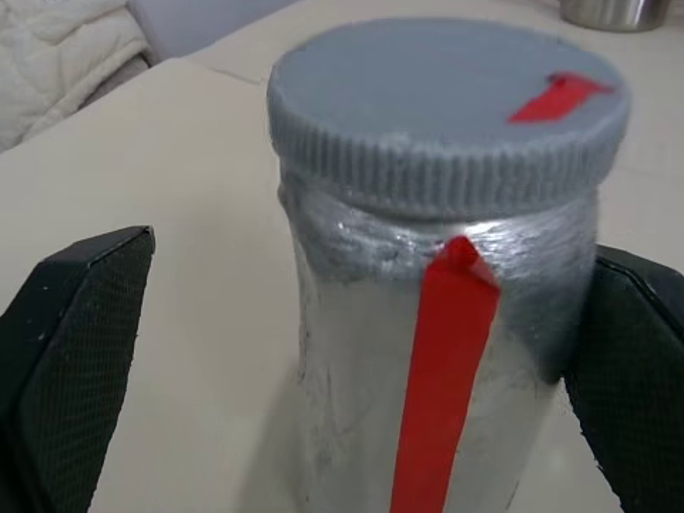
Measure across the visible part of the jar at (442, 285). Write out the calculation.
Physical span ≈ 4.0 cm
Endpoints: (299, 285), (587, 285)
Apparent span = 587 - 299 = 288 px
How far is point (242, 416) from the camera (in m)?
0.14
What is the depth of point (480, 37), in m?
0.09
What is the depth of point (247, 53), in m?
0.38
